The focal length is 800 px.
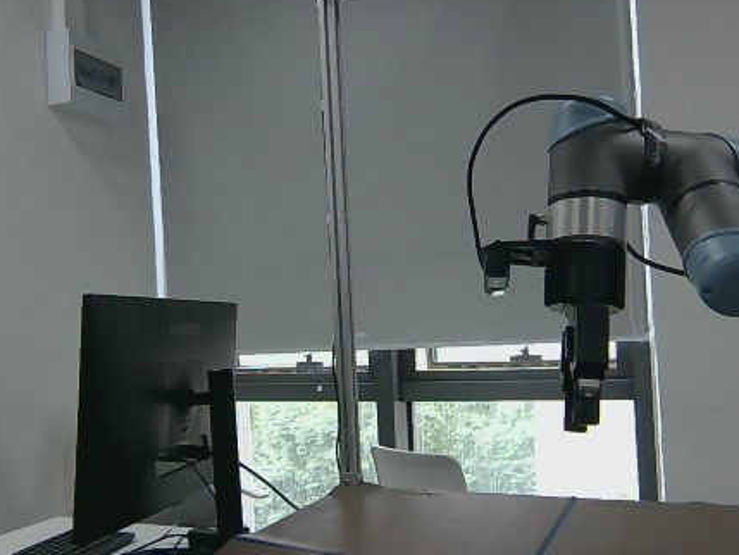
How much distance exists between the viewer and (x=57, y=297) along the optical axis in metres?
2.518

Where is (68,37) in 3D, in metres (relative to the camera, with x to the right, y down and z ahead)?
(-0.979, -0.781, 2.564)

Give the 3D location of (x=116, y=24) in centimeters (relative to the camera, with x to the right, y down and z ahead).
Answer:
(-93.0, -92.8, 291.2)

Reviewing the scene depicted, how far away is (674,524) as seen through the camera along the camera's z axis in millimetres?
1116

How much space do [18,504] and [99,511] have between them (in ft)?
4.884

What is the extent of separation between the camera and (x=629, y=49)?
254.6 cm

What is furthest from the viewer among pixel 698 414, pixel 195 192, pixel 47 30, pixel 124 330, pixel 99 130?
pixel 195 192

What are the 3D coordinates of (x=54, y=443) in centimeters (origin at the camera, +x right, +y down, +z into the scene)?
(-98.7, 52.1, 244.3)

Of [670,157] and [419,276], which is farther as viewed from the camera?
[419,276]

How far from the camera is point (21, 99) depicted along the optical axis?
2.444 meters

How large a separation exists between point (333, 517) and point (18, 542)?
0.709m

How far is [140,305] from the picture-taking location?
1.118 m

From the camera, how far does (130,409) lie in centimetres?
108.1

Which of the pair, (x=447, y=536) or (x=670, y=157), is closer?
(x=670, y=157)

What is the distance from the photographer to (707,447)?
2.399 m

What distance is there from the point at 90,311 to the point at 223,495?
15.01 inches

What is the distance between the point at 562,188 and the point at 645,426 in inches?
79.75

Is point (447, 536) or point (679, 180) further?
point (447, 536)

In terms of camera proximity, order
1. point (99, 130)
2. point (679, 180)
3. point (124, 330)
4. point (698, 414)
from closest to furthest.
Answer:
point (679, 180) → point (124, 330) → point (698, 414) → point (99, 130)

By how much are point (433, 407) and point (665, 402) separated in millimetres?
833

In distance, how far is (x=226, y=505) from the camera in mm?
1200

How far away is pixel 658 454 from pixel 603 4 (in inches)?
55.68

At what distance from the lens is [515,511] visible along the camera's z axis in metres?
1.213
